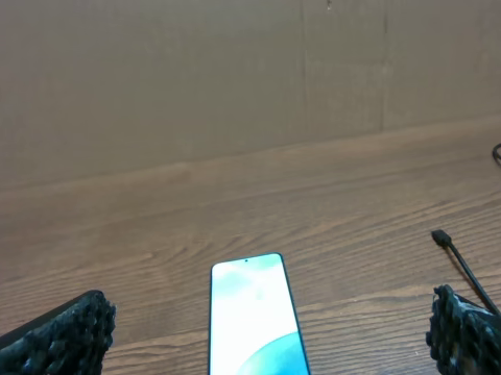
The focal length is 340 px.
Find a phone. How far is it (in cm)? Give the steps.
Position in the image: (256, 319)
Endpoints: (210, 314), (295, 314)
Apparent size = 295 - 210 = 85 px
Real size ≈ 7.6 cm
Depth = focal length * real size / apparent size = 340 * 7.6 / 85 = 30.4 cm
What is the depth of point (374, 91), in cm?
61.7
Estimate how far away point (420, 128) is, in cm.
64.0
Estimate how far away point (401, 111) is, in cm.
64.2
